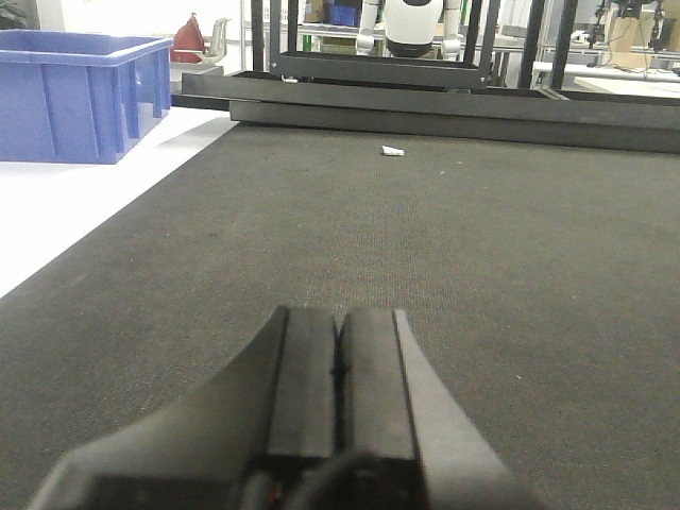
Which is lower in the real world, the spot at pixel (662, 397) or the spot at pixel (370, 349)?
The spot at pixel (662, 397).

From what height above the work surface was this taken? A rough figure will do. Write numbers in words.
Twenty-one centimetres.

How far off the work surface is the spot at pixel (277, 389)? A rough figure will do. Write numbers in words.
Fifteen centimetres.

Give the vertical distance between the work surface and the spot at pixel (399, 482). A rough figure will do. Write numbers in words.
Fifteen centimetres.

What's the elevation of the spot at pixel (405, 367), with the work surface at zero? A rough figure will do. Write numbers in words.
Fifteen centimetres.

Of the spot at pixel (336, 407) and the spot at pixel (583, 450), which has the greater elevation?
The spot at pixel (336, 407).

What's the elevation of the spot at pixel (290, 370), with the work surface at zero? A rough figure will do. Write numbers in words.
Fifteen centimetres.

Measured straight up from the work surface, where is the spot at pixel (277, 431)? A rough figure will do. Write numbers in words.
Fifteen centimetres.

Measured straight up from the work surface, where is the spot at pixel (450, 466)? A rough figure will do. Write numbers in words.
Fifteen centimetres.

